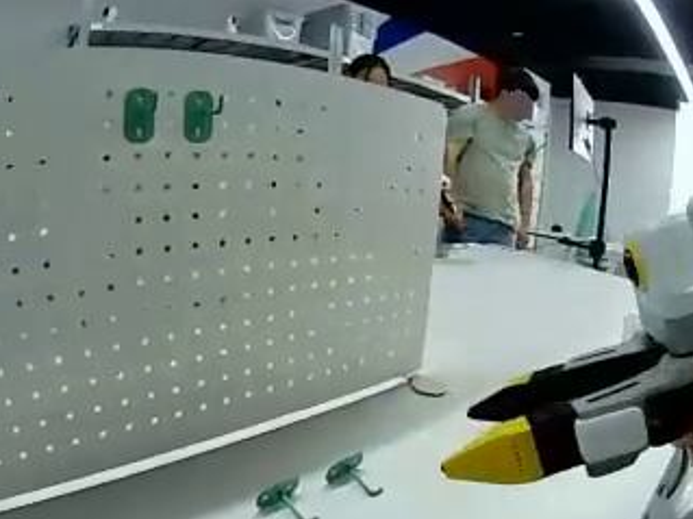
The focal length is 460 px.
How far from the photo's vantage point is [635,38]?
3635mm

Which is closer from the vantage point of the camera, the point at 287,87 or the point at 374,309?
the point at 287,87

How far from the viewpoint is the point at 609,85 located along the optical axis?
4860 mm

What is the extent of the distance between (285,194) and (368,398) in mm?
273

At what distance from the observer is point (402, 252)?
0.549 metres

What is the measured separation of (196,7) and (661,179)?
5.197 metres

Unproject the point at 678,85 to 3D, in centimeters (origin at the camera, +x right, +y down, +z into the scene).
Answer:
(395.2, -236.0, 423.7)

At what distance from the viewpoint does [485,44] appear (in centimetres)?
434.7

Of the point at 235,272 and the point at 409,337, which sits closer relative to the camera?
the point at 235,272

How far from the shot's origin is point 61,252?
300 millimetres

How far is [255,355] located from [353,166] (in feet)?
0.707

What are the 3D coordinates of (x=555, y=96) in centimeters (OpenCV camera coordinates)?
(262.5, -220.3, 524.6)

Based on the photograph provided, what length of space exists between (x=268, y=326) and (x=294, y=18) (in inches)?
107.90

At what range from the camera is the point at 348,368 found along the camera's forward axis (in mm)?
522

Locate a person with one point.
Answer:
(492,155)

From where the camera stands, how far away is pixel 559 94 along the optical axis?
204.41 inches

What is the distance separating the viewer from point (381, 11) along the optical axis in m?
3.654

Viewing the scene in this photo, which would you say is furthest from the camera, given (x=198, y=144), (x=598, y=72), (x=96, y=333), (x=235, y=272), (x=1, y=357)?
(x=598, y=72)
